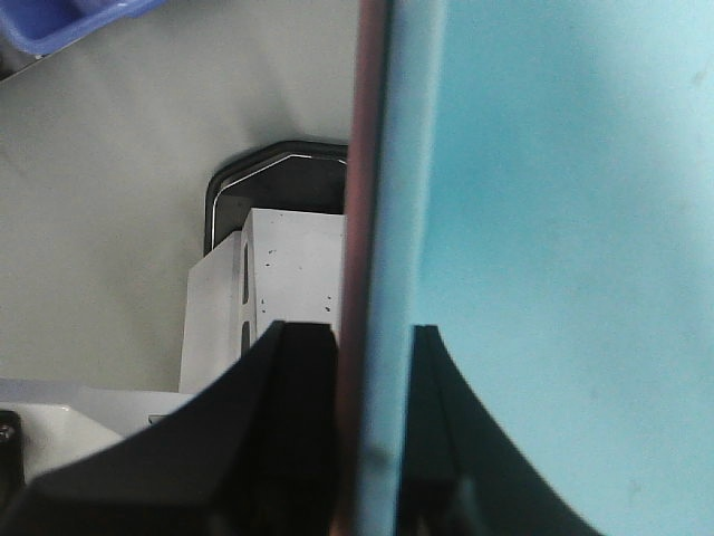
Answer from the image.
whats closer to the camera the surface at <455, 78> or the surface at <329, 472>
The surface at <329, 472>
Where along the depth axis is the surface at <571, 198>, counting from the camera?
6.6 inches
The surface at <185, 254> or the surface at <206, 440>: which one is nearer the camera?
The surface at <206, 440>
